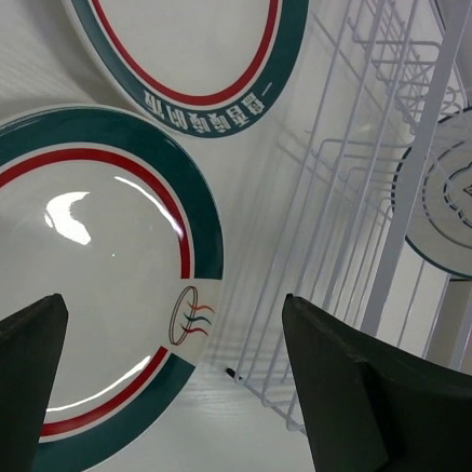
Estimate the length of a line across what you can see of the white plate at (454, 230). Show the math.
Real size: about 18.3 cm
Edges: (469, 108), (469, 278)
Size in the image = 278 - 108 = 170 px
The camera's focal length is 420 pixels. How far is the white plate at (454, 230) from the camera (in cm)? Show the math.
Distance = focal length * real size / size in the image = 420 * 18.3 / 170 = 45.2 cm
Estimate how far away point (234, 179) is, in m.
0.312
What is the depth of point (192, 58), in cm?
25.6
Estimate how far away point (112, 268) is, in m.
0.246
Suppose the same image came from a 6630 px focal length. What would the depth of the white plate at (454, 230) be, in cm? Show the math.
Distance = focal length * real size / size in the image = 6630 * 18.3 / 170 = 713.7 cm
